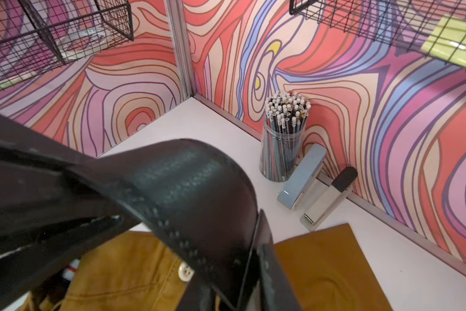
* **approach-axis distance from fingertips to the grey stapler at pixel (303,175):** 0.325 m
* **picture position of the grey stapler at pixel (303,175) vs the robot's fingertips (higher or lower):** Higher
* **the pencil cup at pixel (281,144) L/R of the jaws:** Right
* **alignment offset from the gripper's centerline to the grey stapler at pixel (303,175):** 0.131 m right, 0.209 m down
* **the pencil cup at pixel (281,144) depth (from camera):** 0.452 m
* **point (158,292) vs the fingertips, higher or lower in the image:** Lower
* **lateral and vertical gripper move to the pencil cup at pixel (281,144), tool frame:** 0.079 m right, 0.141 m down
